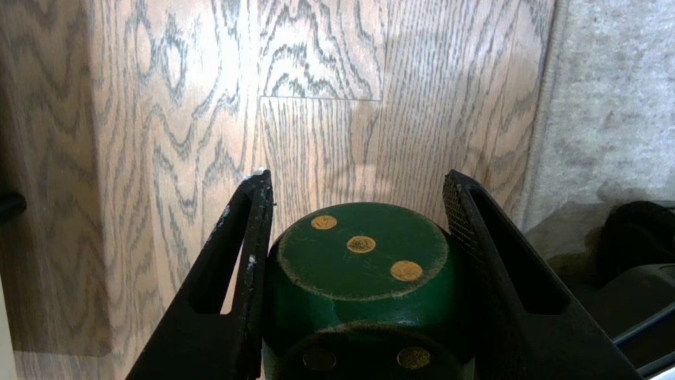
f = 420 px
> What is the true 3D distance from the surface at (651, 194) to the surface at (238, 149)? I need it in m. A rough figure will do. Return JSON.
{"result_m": 0.47}
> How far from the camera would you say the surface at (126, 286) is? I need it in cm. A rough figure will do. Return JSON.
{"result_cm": 51}
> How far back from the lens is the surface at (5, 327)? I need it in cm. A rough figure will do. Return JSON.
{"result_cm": 37}
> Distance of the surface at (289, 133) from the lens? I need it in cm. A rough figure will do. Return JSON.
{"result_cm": 46}
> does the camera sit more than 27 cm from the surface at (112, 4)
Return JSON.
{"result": true}
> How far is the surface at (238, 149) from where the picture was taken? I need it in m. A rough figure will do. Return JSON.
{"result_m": 0.46}
